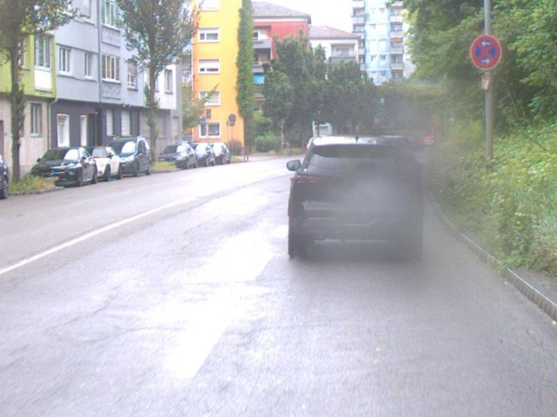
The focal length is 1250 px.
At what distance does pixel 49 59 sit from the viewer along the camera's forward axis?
60.0 meters

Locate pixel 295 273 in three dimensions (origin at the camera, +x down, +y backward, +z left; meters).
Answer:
(0.77, -15.66, -0.21)

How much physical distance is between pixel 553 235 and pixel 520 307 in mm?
1939

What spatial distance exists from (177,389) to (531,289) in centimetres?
591

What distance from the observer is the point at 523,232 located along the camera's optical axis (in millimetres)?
14715

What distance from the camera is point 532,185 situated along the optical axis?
59.0 ft

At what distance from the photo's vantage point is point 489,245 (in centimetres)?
1693

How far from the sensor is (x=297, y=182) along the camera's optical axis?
15873 mm

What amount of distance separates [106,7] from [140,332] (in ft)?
201

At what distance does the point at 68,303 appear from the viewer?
12475 millimetres

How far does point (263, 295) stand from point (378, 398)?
5.11 metres

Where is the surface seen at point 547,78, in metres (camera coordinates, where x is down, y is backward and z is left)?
(-2.87, -28.55, -6.22)

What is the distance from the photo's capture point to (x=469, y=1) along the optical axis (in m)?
35.4

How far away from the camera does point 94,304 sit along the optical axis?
12.2 metres

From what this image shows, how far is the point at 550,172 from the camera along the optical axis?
18042 millimetres

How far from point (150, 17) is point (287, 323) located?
54.5 meters

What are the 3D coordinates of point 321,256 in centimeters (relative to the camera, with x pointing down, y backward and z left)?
(61, -1678, -58)

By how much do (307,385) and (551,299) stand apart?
4322 millimetres
